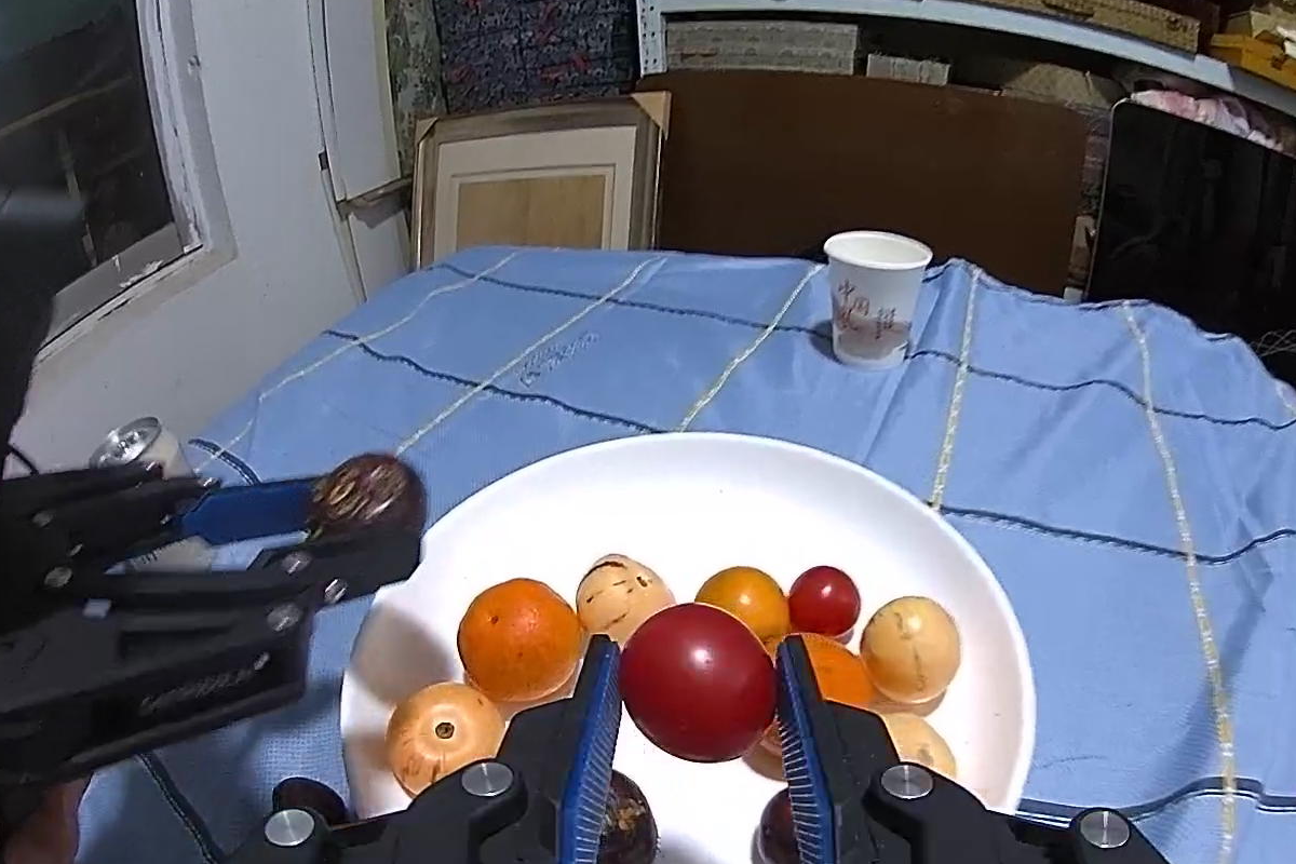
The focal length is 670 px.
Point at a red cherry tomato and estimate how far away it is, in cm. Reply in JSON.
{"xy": [692, 675], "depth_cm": 11.2}
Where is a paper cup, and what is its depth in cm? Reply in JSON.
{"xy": [872, 270], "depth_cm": 40.7}
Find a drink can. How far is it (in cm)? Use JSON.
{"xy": [146, 441], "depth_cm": 26.9}
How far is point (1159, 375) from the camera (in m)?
0.436
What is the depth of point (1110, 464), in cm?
36.2
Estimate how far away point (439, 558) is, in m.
0.277
